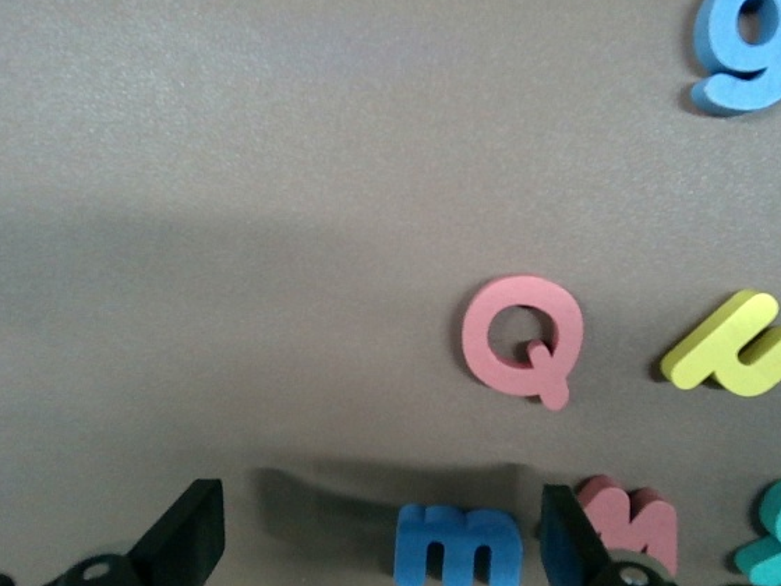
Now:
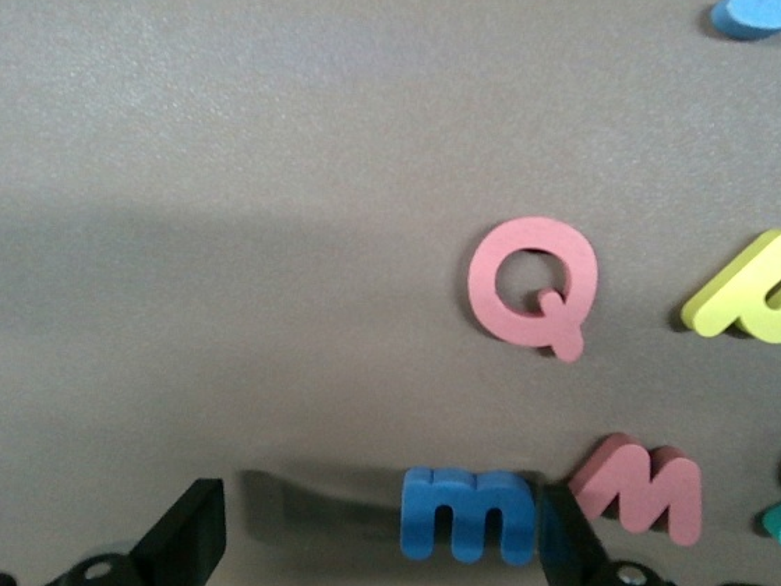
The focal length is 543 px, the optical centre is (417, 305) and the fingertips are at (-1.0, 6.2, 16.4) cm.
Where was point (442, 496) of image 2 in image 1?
[434, 532]
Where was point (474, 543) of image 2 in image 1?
[464, 578]
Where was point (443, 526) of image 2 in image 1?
[435, 562]
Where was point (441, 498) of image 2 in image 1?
[433, 535]
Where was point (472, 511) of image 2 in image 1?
[462, 548]
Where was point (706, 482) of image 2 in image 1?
[682, 522]
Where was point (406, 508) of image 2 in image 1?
[400, 542]
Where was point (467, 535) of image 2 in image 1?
[458, 570]
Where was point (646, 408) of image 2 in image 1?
[627, 452]
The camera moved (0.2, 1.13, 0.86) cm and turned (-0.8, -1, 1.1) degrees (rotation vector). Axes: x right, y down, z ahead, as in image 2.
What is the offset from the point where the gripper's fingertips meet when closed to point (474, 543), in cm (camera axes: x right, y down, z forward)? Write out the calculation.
Same point in image 1: (464, 578)
Lens distortion: small
Corrected for the turn = (464, 578) rotated by (0.8, 1, -1.1) degrees = (478, 568)
Disparity in y = 568 − 543 = 25 px
Pixels from centre = 568 − 305 = 263 px
Depth = (focal length × move down − pixels from centre × move ahead) ÷ disparity = (543 × 1.13 − 263 × 0.86) ÷ 25 = (613.59 − 226.18) ÷ 25 = 387.41 ÷ 25 = 15.5 cm
Right of the camera = (x − centre x) × depth ÷ focal length = (474 − 417) × 15.5 ÷ 543 = 1.6 cm
Down from the camera = (y − centre y) × depth ÷ focal length = (543 − 305) × 15.5 ÷ 543 = 6.8 cm
Offset = (right, down, depth) − fingertips = (1.6, 6.8, 15.5) − (-1.0, 6.2, 16.4) = (2.6, 0.6, -0.9) cm
Between the fingers? maybe
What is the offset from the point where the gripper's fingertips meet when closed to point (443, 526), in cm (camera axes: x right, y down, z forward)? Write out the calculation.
Same point in image 1: (435, 562)
Lens distortion: small
Corrected for the turn = (435, 562) rotated by (0.8, 1, -1.1) degrees = (449, 553)
Disparity in y = 553 − 526 = 27 px
Pixels from centre = 553 − 305 = 248 px
Depth = (focal length × move down − pixels from centre × move ahead) ÷ disparity = (543 × 1.13 − 248 × 0.86) ÷ 27 = (613.59 − 213.28) ÷ 27 = 400.31 ÷ 27 = 14.8 cm
Right of the camera = (x − centre x) × depth ÷ focal length = (443 − 417) × 14.8 ÷ 543 = 0.7 cm
Down from the camera = (y − centre y) × depth ÷ focal length = (526 − 305) × 14.8 ÷ 543 = 6.0 cm
Offset = (right, down, depth) − fingertips = (0.7, 6.0, 14.8) − (-1.0, 6.2, 16.4) = (1.7, -0.2, -1.6) cm
Between the fingers? yes
